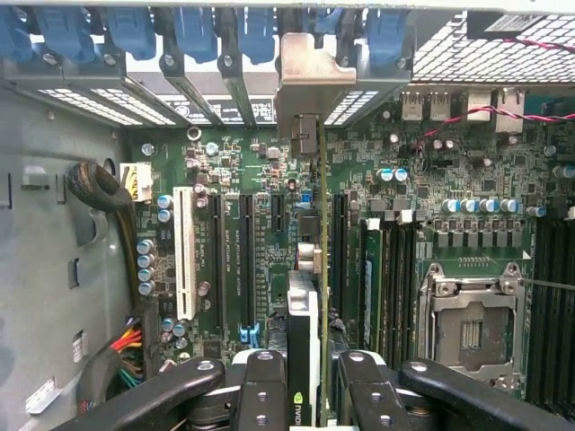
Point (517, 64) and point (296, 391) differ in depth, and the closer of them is point (296, 391).
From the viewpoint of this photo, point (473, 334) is 24.8 centimeters away.
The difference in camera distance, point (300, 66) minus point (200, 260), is -12.4 centimeters.
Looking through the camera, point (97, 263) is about 20.1 centimeters away.
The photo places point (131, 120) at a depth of 20.6 centimeters.
